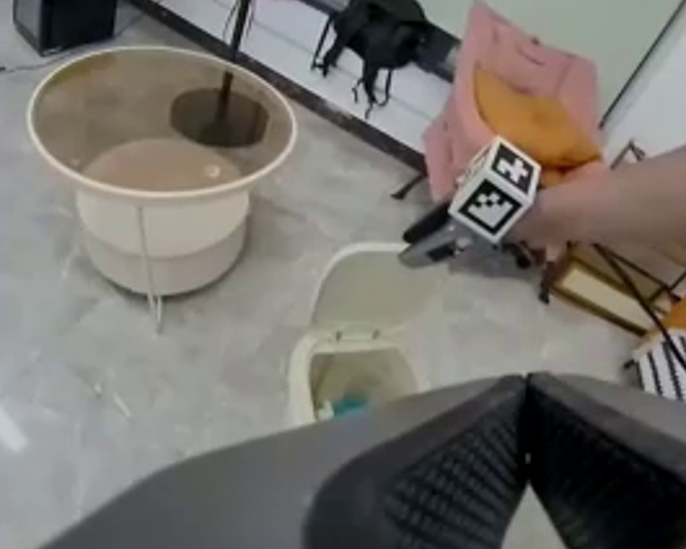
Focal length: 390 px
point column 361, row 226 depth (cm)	150.7
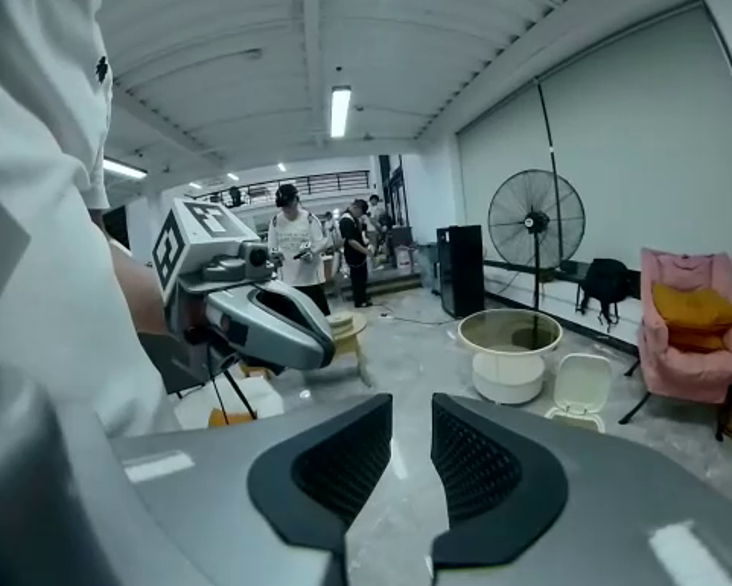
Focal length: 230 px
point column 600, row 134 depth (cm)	104.6
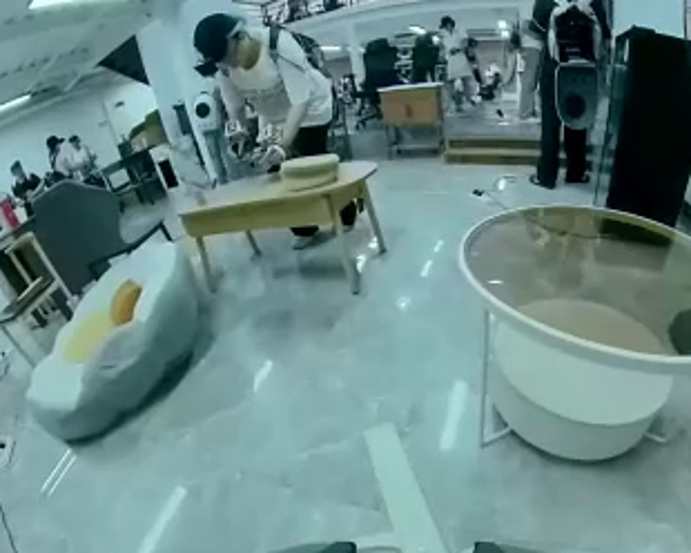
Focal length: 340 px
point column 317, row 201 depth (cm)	133.1
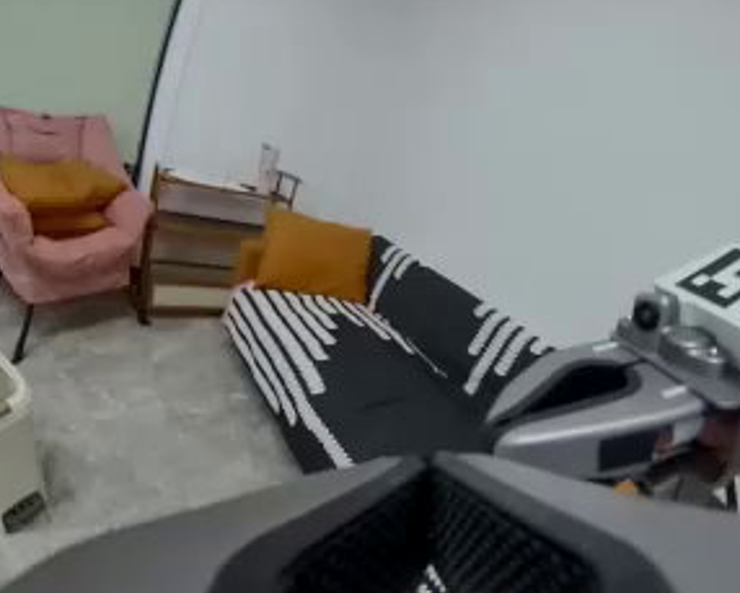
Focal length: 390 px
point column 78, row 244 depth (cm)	139.9
